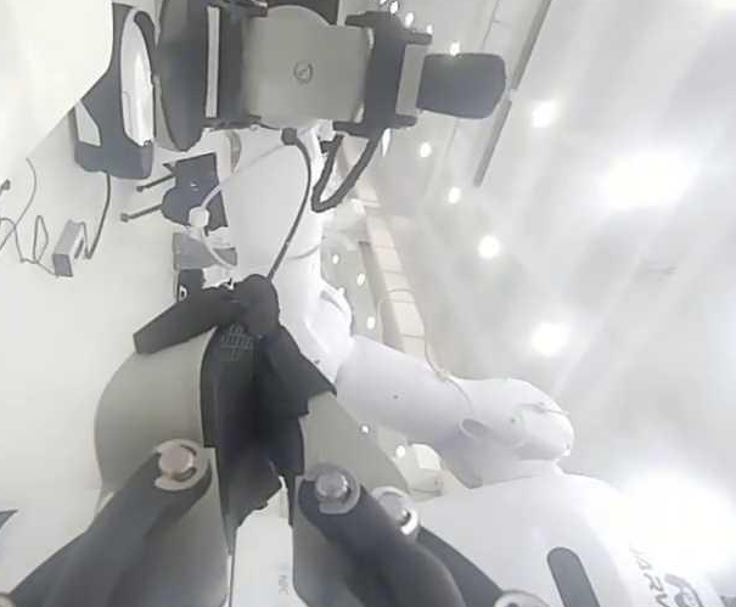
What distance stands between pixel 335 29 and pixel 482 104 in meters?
0.070

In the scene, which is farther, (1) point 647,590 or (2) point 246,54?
(1) point 647,590

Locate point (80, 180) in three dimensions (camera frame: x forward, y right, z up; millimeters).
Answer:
(2386, -1360, 572)

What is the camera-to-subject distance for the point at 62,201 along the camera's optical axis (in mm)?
2170

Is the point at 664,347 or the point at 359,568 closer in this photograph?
the point at 359,568

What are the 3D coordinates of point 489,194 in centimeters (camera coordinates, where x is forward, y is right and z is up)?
(628.8, 119.9, 112.9)

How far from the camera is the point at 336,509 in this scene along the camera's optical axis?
0.085 meters

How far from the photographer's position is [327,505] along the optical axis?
0.086 meters

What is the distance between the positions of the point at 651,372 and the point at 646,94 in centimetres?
221.5

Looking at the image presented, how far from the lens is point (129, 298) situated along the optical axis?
3248 mm

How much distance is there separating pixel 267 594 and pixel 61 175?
228.8 centimetres

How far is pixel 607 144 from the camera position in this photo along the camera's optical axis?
5214mm

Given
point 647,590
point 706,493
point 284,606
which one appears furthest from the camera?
point 706,493

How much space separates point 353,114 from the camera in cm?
25.7

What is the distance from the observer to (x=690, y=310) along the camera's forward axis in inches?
179.03

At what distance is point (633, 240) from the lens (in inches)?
194.52

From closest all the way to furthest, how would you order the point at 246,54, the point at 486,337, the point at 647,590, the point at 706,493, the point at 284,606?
the point at 246,54 < the point at 284,606 < the point at 647,590 < the point at 706,493 < the point at 486,337

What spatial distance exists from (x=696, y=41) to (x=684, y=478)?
10.600 feet

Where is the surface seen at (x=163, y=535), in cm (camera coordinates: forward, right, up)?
(7.6, -3.2, -3.6)

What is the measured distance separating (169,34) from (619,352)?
5.242 meters

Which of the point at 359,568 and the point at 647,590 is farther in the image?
the point at 647,590

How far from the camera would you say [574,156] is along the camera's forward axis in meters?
5.466
